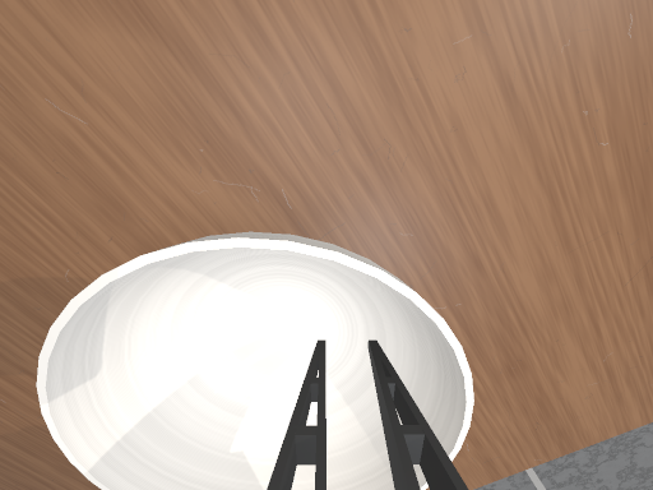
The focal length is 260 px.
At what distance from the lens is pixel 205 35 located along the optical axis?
10.9 centimetres

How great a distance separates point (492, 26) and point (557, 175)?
78 mm

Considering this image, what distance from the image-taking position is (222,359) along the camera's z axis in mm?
166

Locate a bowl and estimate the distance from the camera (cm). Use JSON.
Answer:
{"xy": [237, 365], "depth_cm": 16.9}

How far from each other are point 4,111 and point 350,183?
6.24 inches

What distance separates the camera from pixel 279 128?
4.84 inches

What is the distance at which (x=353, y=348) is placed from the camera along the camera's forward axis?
16.5cm

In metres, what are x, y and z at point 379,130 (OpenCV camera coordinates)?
(0.025, -0.054, 0.125)

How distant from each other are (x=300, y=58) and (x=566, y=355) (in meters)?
0.244

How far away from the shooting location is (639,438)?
163.3 centimetres

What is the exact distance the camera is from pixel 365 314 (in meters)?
0.150

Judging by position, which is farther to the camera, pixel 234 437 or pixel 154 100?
pixel 234 437

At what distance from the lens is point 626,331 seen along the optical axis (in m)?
0.174

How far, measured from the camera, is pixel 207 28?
108mm

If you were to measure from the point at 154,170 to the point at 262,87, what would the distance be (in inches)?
2.57

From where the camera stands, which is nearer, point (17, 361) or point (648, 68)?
point (648, 68)

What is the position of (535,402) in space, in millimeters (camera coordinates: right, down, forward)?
(155, 117, 197)

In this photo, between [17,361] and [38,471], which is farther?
[38,471]
